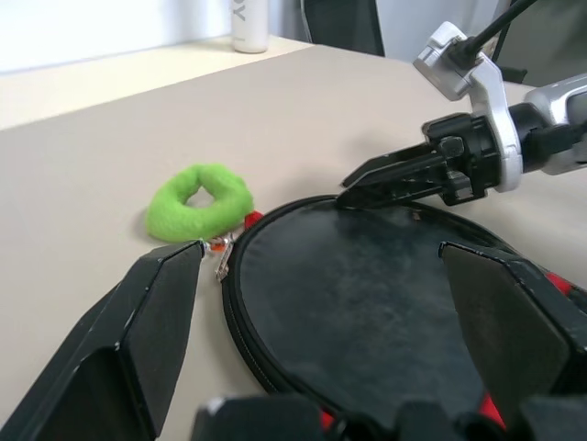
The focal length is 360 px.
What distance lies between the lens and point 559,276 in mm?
246

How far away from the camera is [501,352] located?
7.5cm

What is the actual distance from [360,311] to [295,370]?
52 millimetres

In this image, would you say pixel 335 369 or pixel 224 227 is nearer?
pixel 335 369

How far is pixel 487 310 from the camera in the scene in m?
0.080

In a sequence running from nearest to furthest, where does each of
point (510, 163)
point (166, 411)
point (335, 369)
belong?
point (166, 411) → point (335, 369) → point (510, 163)

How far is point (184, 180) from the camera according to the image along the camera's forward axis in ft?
0.883

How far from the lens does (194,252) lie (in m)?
0.097

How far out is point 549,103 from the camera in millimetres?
230

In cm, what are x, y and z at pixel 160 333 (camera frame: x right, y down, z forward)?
(-2.6, 2.1, 7.1)

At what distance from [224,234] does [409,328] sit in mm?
134

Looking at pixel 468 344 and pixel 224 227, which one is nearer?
pixel 468 344

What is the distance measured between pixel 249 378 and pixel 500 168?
204 millimetres

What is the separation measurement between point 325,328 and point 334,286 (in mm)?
30

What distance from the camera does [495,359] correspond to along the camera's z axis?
0.077 metres

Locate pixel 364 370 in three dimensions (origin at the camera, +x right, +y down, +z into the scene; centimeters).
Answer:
(3.4, 6.9, 17.0)

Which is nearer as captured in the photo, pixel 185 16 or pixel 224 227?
pixel 224 227

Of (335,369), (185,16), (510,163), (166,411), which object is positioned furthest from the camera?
(185,16)

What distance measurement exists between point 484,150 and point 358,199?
0.091 metres

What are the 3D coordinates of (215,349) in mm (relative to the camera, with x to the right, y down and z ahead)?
(-40, 64, 184)

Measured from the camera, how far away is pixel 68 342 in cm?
6.0

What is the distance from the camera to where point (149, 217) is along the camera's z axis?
246 millimetres

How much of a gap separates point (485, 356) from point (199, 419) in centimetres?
6.4
